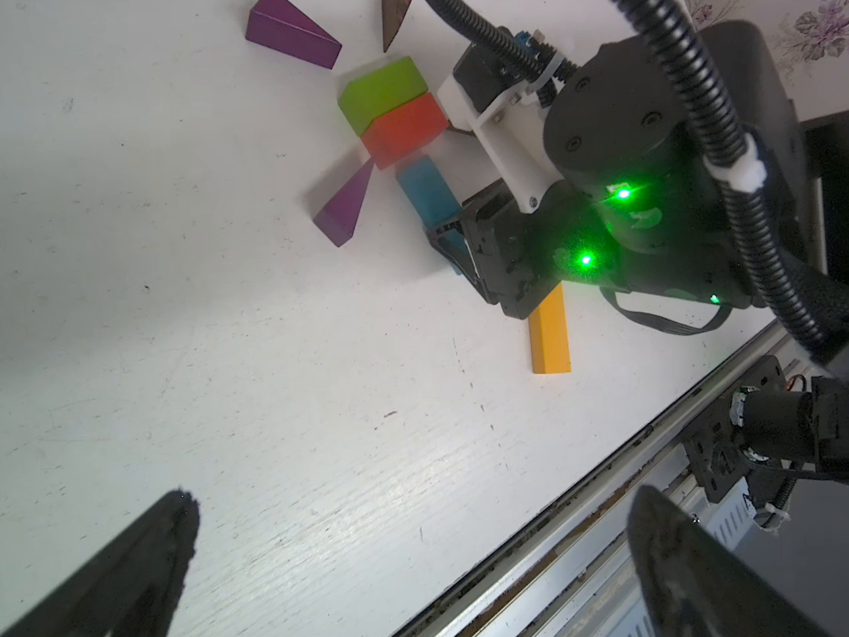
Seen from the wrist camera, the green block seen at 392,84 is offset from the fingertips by 1.6 cm left.
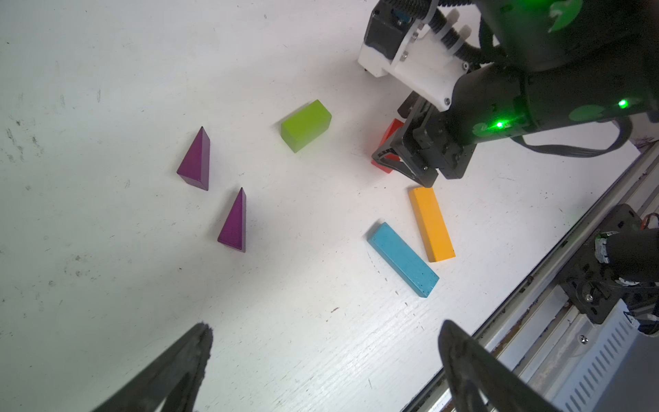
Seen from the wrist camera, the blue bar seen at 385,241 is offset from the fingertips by 7.2 cm right.
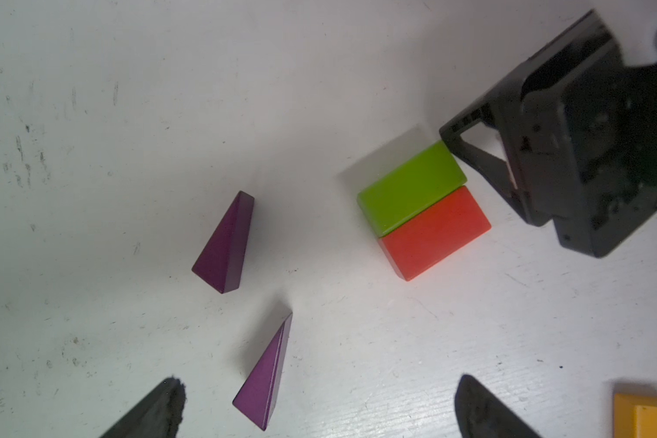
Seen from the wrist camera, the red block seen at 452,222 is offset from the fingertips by 8.0 cm right.
